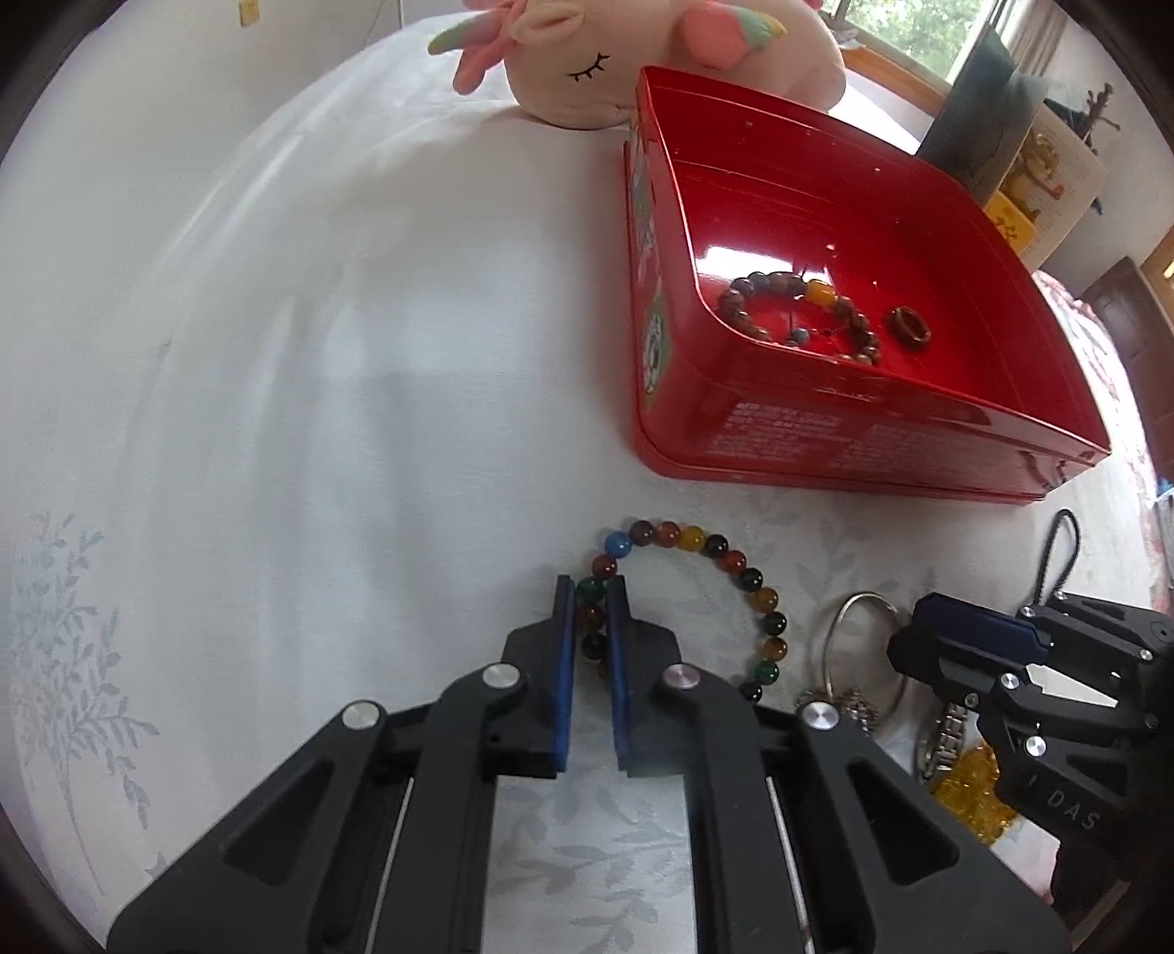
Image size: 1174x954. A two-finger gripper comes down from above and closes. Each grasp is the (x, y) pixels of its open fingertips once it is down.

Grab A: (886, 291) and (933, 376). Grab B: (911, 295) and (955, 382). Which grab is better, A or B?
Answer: A

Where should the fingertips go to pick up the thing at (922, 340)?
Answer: [[878, 327], [934, 332]]

